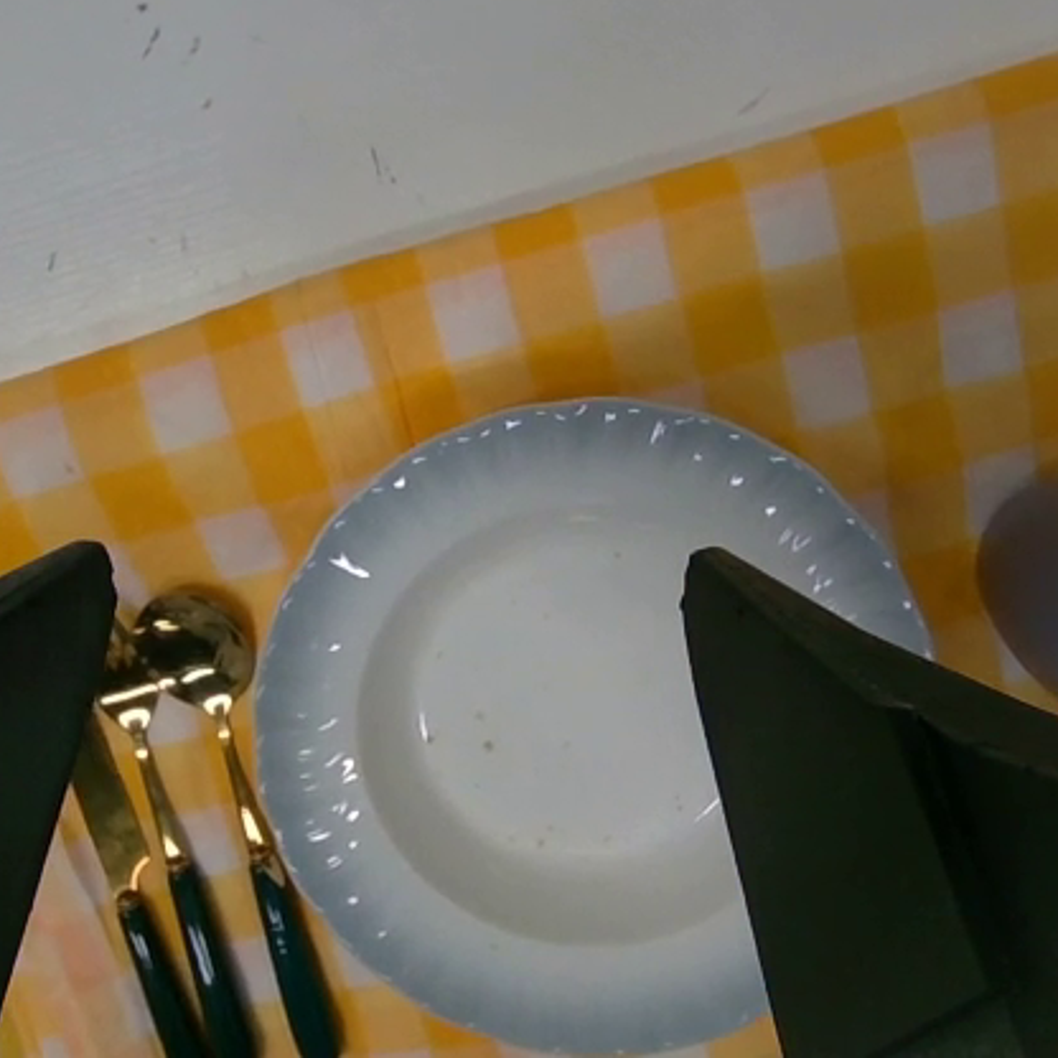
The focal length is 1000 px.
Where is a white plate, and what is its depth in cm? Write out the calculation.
Pixel: (492, 797)
Edges: (430, 1008), (701, 416)
Apparent span = sqrt((701 - 430)**2 + (1008 - 416)**2) = 651 px
Real span ~ 20.3 cm
Depth = focal length * real span / apparent span = 1000 * 20.3 / 651 = 31.2 cm
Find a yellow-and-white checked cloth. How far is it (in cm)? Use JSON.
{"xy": [944, 293], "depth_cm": 30.6}
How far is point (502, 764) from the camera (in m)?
0.336
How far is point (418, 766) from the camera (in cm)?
33.3
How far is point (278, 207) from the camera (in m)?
0.329
